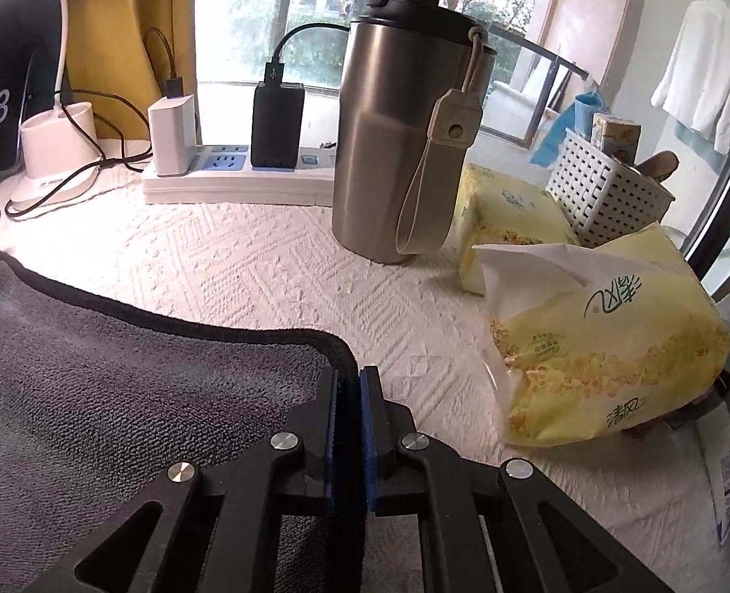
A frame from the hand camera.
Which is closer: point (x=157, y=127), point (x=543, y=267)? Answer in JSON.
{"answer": "point (x=543, y=267)"}

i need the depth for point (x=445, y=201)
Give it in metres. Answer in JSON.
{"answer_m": 0.180}

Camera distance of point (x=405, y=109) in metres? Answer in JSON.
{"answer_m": 0.155}

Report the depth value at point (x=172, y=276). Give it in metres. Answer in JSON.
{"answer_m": 0.181}

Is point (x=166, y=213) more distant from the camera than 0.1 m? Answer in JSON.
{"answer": true}

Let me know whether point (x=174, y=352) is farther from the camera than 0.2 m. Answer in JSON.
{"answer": false}

